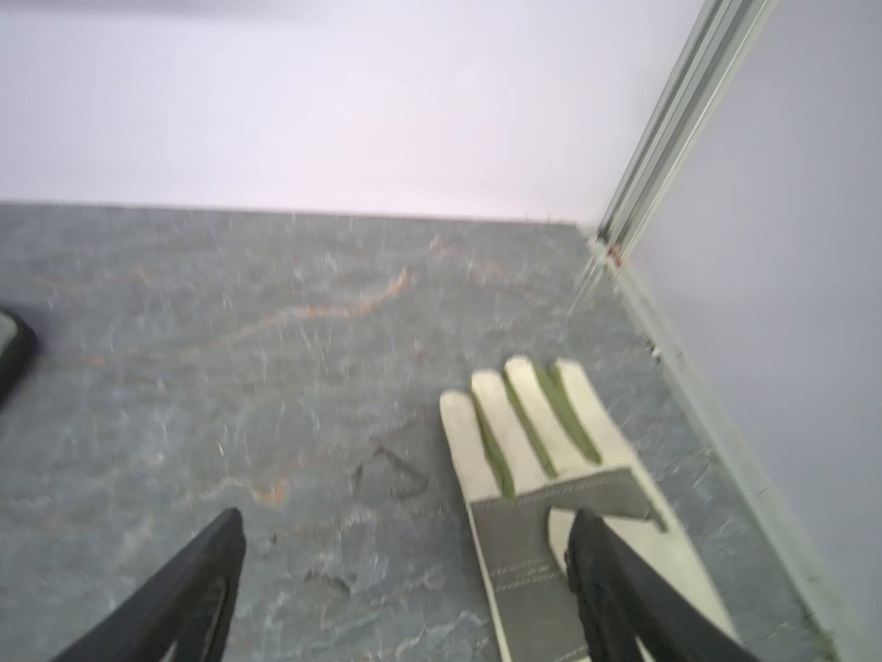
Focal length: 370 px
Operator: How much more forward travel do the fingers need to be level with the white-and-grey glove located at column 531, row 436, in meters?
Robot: 0.143
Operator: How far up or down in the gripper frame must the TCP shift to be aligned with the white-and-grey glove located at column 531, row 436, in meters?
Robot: down by 0.097
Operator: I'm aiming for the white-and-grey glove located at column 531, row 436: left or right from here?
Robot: right
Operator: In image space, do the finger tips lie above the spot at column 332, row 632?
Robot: yes
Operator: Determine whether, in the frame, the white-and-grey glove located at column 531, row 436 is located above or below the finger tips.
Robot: above
